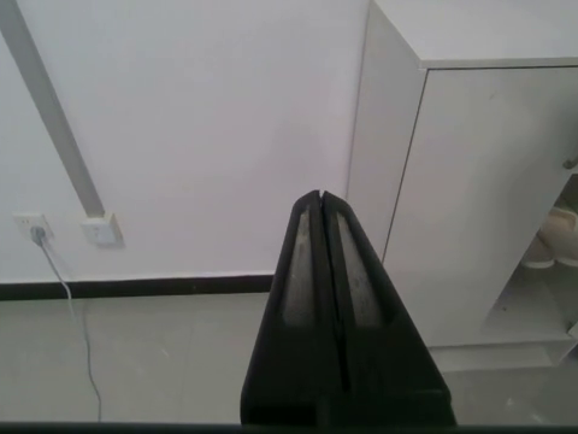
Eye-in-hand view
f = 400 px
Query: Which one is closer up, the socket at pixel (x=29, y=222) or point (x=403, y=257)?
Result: Point (x=403, y=257).
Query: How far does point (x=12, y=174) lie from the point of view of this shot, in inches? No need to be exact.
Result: ~29 inches.
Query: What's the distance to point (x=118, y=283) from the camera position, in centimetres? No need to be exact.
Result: ~93 centimetres.
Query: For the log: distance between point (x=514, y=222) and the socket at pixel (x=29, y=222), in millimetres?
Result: ~883 millimetres.
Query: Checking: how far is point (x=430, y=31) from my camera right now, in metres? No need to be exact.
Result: ~0.43 metres.
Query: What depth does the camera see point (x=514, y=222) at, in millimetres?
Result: ~545 millimetres.
